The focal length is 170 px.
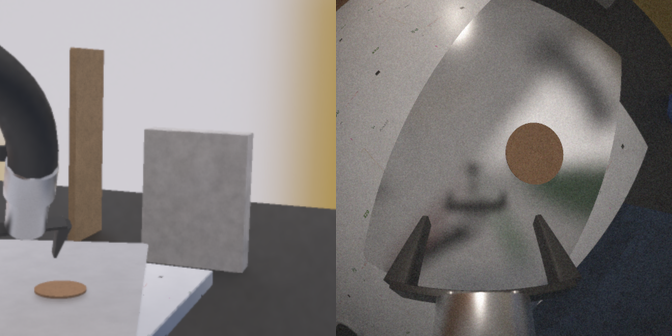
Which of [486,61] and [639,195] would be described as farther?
[639,195]

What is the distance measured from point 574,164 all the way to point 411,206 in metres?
0.247

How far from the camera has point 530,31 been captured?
234 millimetres

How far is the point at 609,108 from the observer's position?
26.1 cm

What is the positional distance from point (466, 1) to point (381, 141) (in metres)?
0.322

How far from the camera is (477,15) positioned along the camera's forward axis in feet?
0.711

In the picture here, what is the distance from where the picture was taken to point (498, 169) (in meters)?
0.223

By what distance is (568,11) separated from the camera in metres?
1.028

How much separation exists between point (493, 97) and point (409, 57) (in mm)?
158

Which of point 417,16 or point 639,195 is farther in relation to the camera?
point 639,195

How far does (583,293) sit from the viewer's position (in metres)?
0.425

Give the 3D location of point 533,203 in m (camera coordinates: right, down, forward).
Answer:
(0.043, 0.050, 0.232)

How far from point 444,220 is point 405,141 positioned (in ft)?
0.403

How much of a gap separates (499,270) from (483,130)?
0.681 ft

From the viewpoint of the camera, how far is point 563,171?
240 millimetres

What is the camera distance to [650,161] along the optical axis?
3.808 feet

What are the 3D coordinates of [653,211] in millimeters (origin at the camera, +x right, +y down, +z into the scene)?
(546, 154, 422)

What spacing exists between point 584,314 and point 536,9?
2.727 feet

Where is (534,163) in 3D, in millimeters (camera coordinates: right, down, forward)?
(42, -6, 228)

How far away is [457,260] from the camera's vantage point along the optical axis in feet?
0.696
